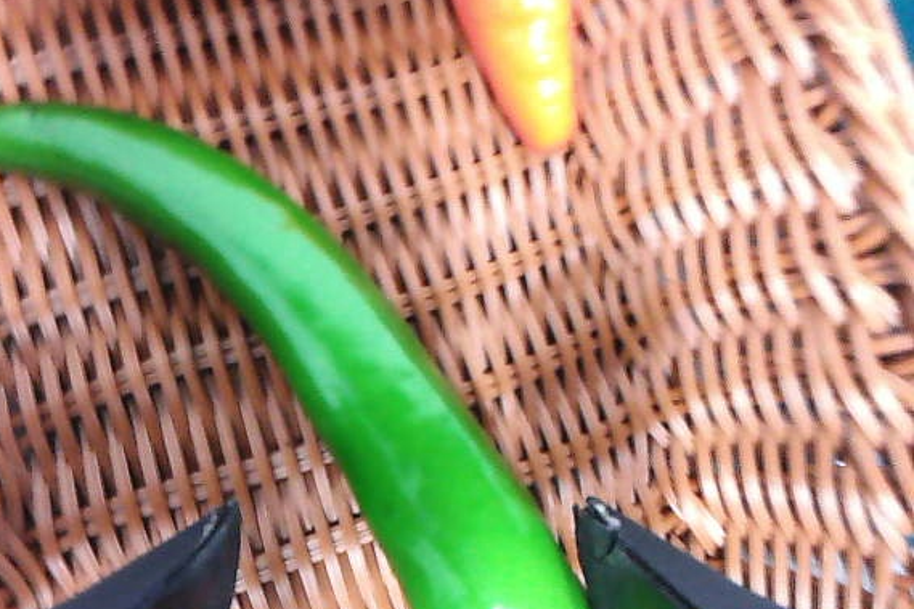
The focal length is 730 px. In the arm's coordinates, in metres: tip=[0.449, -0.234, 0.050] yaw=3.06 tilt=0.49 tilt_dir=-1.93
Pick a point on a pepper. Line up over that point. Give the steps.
Pepper: pixel (354, 394)
Where the gripper would land: (411, 524)
Error right in the picture ≈ -0.011 m
Error up in the picture ≈ 0.023 m
Picture right, in the arm's axes = (cos(yaw), sin(yaw)) = (cos(3.06), sin(3.06)) = (-0.997, 0.082)
Picture up, in the arm's axes = (-sin(yaw), cos(yaw)) = (-0.082, -0.997)
Move = error right × picture right + error up × picture up = -0.011 × (-0.997, 0.082) + 0.023 × (-0.082, -0.997) = (0.009, -0.024) m
Target = tip + move = (0.449, -0.234) + (0.009, -0.024) = (0.458, -0.258) m
Length of the move = √(0.009² + (-0.024)²) = 0.026 m
Lined up before moving (within 0.02 m)? 0.026 ≥ 0.02, so no
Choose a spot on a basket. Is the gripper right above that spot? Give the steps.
Basket: pixel (722, 310)
Where the gripper would land: (411, 524)
Error right in the picture ≈ 0.064 m
Error up in the picture ≈ 0.040 m
Picture right, in the arm's axes = (cos(yaw), sin(yaw)) = (cos(3.06), sin(3.06)) = (-0.997, 0.082)
Picture up, in the arm's axes = (-sin(yaw), cos(yaw)) = (-0.082, -0.997)
Move = error right × picture right + error up × picture up = 0.064 × (-0.997, 0.082) + 0.040 × (-0.082, -0.997) = (-0.067, -0.035) m
Target = tip + move = (0.449, -0.234) + (-0.067, -0.035) = (0.382, -0.269) m
Length of the move = √((-0.067)² + (-0.035)²) = 0.076 m
Lined up (within 0.02 m)? 0.076 ≥ 0.02, so no
